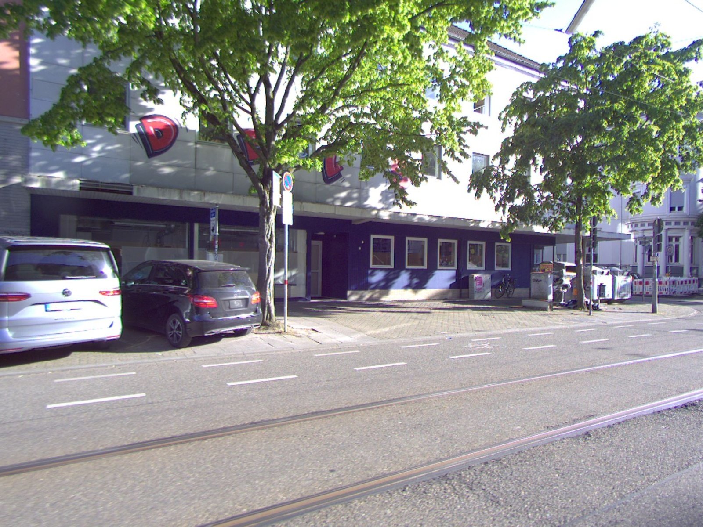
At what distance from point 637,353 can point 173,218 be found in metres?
14.8

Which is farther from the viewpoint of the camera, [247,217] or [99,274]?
[247,217]

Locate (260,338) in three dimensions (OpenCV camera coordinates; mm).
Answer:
(-1842, 1453, 8664)

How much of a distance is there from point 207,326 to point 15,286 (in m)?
2.94

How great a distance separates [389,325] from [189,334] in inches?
187

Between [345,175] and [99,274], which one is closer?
[99,274]

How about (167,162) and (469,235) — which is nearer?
(167,162)

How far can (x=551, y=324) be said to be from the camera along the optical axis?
39.1ft

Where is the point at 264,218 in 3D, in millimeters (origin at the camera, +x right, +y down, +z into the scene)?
(-2052, -1030, 10138)

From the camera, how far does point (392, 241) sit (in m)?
18.2

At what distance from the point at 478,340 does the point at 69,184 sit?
10.7m

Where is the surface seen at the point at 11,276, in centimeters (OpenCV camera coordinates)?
(-487, 17, 606)

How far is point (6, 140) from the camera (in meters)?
11.3

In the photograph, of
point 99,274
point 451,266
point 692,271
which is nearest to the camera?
point 99,274

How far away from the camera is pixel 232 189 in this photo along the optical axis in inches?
509

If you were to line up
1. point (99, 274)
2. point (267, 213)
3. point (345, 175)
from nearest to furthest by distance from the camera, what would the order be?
point (99, 274), point (267, 213), point (345, 175)

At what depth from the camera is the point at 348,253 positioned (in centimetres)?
1703

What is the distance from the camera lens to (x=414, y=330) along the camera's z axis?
1025 cm

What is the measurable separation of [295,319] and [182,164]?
668 cm

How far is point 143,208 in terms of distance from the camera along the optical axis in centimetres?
1309

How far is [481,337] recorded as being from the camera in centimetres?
935

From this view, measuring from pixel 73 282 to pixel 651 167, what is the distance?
16.1 meters

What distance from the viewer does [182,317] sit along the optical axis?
7.92 meters
